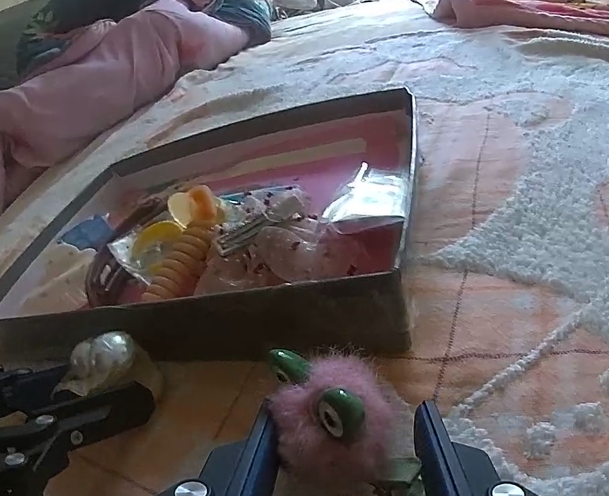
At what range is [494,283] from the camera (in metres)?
0.172

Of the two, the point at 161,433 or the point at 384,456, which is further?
the point at 161,433

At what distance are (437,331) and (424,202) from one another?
103 millimetres

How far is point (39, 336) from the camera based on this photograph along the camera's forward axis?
0.203 m

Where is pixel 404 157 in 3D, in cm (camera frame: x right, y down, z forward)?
(6.8, -6.4, 28.4)

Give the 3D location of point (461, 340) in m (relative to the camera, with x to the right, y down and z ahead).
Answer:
(0.061, 0.035, 0.153)

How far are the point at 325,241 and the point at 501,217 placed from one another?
0.323ft

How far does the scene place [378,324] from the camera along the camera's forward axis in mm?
146

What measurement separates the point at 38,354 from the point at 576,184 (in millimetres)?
340

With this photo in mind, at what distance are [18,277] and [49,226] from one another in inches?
2.26

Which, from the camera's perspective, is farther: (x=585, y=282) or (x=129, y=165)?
(x=129, y=165)

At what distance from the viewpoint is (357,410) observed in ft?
0.335

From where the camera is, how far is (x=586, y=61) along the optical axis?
40.2 centimetres

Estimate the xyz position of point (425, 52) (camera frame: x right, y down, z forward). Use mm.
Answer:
(158, -276, 527)

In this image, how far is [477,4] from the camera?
0.596 m

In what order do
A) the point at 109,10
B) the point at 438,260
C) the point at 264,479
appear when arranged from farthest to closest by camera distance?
the point at 109,10 → the point at 438,260 → the point at 264,479

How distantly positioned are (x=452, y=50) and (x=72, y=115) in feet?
2.256

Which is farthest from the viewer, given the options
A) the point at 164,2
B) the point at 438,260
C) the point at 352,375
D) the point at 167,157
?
the point at 164,2

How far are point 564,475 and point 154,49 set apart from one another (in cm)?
97.4

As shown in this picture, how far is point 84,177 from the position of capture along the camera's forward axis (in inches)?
21.50

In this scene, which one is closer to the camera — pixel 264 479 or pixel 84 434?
pixel 264 479

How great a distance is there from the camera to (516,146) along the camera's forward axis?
10.58 inches

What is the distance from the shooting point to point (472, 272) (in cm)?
18.3
